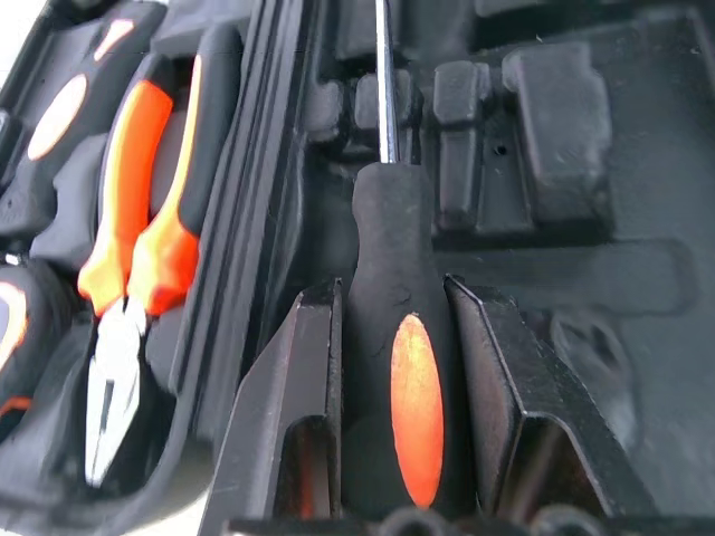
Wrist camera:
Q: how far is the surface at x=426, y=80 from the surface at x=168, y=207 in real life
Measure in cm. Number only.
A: 8.5
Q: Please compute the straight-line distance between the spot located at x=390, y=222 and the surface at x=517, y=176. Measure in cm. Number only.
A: 4.3
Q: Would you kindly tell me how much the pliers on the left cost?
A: I'm sorry, but I can't tell their price from the photo.
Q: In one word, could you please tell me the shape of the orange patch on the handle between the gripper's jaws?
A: Oval
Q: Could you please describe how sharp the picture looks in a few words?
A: Slightly soft and blurry
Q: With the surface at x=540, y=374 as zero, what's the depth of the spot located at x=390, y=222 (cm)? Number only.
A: 2.8
